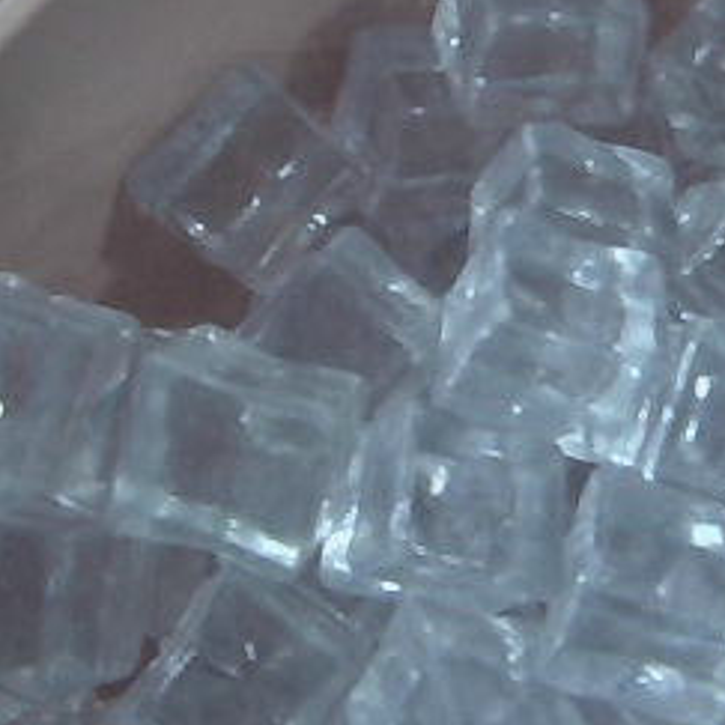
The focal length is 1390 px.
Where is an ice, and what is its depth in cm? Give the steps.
Pixel: (541, 13)
Endpoints: (433, 31), (645, 25)
Apparent span = √((645 - 433)² + (31 - 25)²) = 212 px
Physical span ≈ 3.0 cm
Depth = focal length · physical span / apparent span = 1390 · 3.0 / 212 = 19.7 cm
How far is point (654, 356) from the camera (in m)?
0.179
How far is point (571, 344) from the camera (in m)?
0.177
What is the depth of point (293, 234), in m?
0.194
